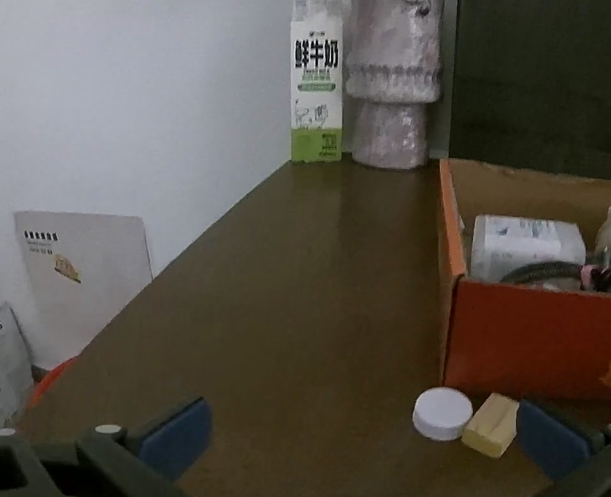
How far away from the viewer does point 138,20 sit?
0.770 meters

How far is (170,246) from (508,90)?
2.256ft

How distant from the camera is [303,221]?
1.569ft

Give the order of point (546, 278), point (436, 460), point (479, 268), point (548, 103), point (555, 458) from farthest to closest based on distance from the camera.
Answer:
point (548, 103)
point (479, 268)
point (546, 278)
point (436, 460)
point (555, 458)

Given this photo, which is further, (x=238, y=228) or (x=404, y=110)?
(x=404, y=110)

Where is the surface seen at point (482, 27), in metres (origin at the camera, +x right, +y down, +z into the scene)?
(0.214, -0.283, 0.530)

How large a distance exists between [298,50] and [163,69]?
30.5 centimetres

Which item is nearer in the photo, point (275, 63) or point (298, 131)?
point (298, 131)

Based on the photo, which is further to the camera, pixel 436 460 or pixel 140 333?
pixel 140 333

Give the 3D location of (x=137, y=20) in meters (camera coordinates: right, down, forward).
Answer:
(-0.316, -0.415, 0.769)

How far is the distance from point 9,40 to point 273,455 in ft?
3.575

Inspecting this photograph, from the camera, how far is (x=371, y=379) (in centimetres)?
26.0

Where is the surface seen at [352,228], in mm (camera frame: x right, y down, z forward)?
(44, -19, 457)

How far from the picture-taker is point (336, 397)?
0.813ft

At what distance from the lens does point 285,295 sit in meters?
0.350

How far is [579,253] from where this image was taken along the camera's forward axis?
0.986 feet

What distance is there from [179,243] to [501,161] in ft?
2.050

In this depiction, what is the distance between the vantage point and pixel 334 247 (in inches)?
16.57

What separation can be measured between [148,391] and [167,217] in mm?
700

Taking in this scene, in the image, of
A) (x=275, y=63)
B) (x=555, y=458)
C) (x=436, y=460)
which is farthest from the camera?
(x=275, y=63)

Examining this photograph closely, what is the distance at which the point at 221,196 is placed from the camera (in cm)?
86.3

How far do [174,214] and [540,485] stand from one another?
83.4cm

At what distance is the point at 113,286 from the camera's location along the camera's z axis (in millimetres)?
1036
